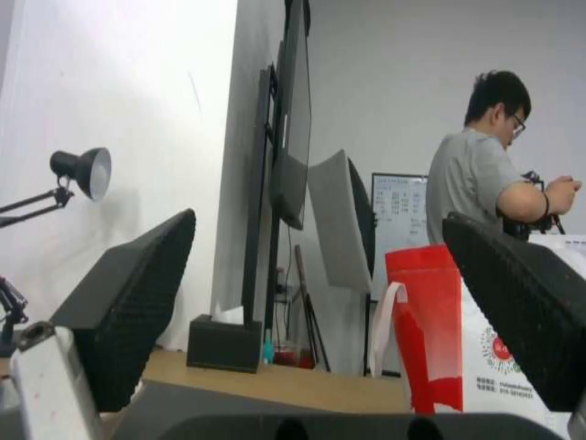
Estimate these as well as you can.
1. What distance is the surface at 402,69 from the camera at?
3.20 m.
2. What distance is the surface at 555,159 from the camera at?
2.81 m.
3. What distance is the surface at 22,82 from the camera at?
1.10 m.
4. What distance is the surface at 439,167 from the camera at?
1.22 m.
5. What distance is the surface at 391,267 from the camera at?
0.48 m.
6. What distance is the surface at 340,347 from the camera at?
3.12 m.
7. Please tell me the depth of the surface at 556,53 as seen from the camera.
2.90 m.
